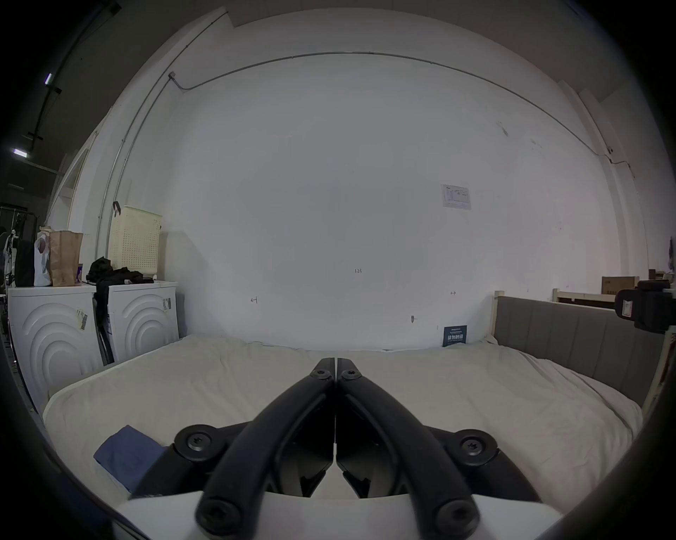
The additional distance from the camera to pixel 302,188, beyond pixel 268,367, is 397 millimetres.
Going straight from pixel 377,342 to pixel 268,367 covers 641 millimetres.
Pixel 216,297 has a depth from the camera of 1195 millimetres.
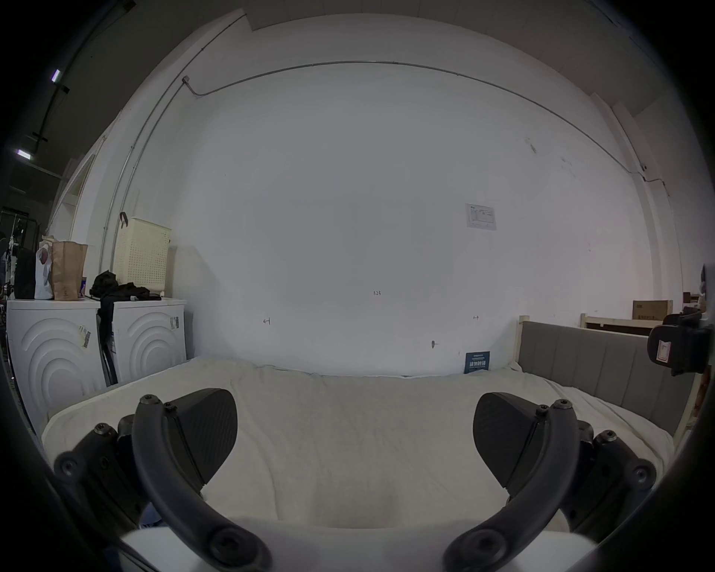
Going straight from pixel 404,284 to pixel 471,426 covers 790 millimetres.
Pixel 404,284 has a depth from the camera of 1159 millimetres.
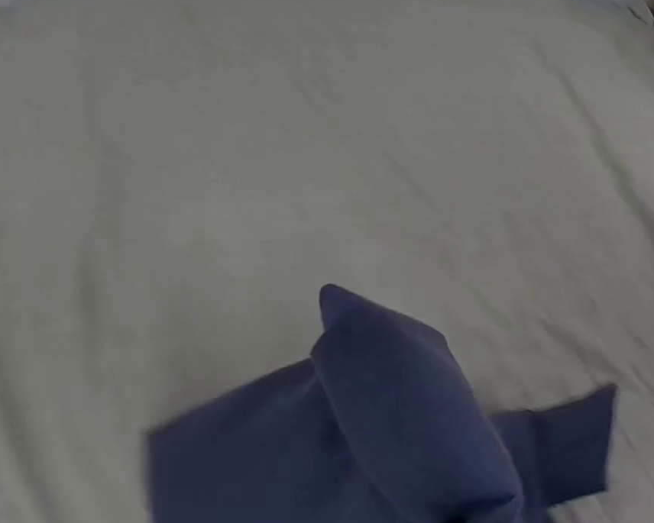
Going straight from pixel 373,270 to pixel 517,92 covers 309 millimetres.
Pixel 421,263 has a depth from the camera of 293 millimetres.
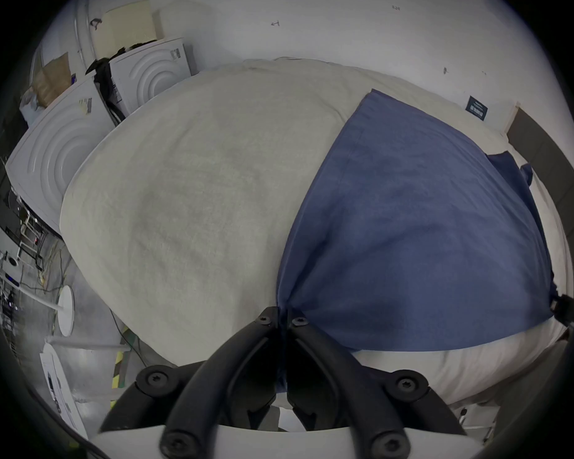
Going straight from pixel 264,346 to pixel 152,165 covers 269 millimetres.
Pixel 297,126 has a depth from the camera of 209 millimetres.
